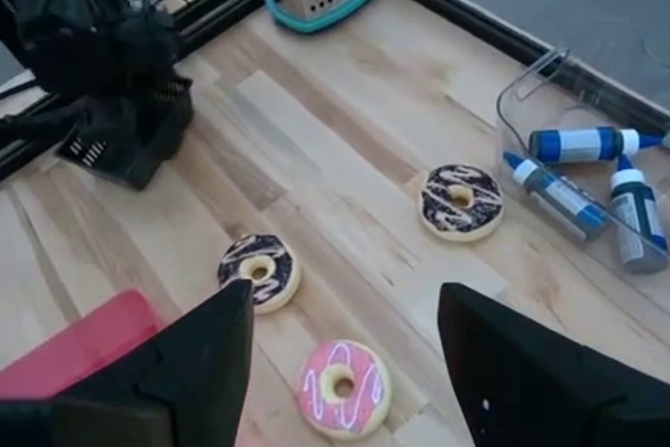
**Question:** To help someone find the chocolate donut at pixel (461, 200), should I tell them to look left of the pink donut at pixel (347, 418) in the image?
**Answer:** No

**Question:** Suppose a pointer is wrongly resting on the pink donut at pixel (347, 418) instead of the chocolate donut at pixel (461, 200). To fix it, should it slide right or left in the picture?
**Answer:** Right

